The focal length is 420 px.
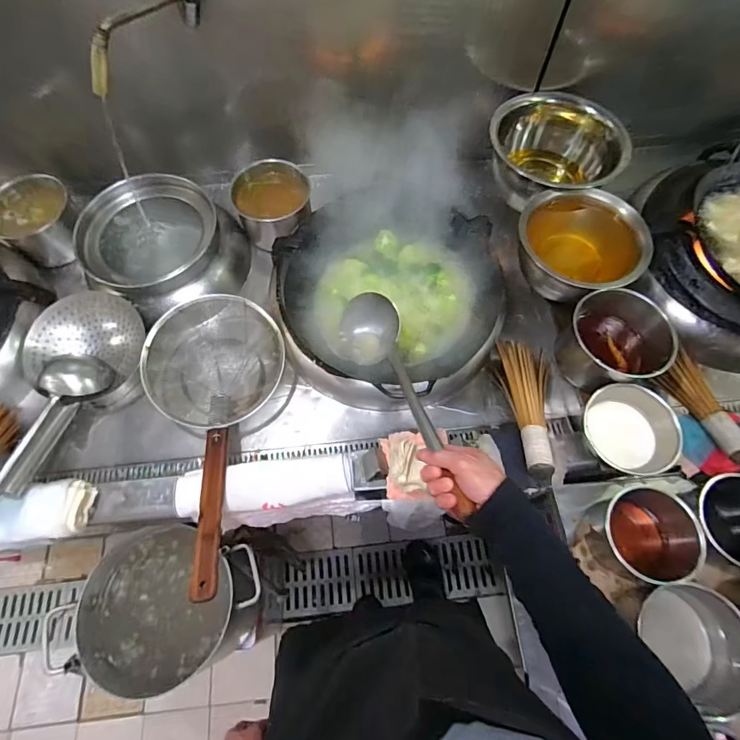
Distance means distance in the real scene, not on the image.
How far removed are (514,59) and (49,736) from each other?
2.25 meters

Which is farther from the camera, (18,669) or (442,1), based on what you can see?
(18,669)

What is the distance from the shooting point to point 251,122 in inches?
47.26

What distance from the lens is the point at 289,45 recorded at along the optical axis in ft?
3.54

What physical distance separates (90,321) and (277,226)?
19.08 inches

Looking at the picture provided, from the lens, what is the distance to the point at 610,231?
89.1cm

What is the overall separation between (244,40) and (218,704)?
1.89 m

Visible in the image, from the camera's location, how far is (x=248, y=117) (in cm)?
119.6

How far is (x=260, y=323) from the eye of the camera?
963 mm

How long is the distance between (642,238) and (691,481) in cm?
48.4

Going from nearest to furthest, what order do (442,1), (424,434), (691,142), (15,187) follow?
(424,434) < (442,1) < (15,187) < (691,142)

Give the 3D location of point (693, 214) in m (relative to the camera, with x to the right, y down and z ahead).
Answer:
(0.703, -0.338, 0.917)

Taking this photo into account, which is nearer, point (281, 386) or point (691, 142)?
point (281, 386)

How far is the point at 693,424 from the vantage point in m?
0.84

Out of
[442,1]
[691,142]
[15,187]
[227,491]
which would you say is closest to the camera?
[227,491]

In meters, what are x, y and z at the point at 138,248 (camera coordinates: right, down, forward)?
(-0.535, -0.282, 0.976)

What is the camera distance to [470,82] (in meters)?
1.06

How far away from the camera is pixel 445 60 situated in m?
0.99

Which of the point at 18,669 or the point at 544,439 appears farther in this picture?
the point at 18,669

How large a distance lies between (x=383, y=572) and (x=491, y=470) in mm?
1097

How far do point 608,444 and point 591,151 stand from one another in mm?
690

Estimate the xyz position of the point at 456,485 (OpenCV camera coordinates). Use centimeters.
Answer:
(10.5, 14.0, 51.4)

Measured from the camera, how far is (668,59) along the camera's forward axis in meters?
1.20
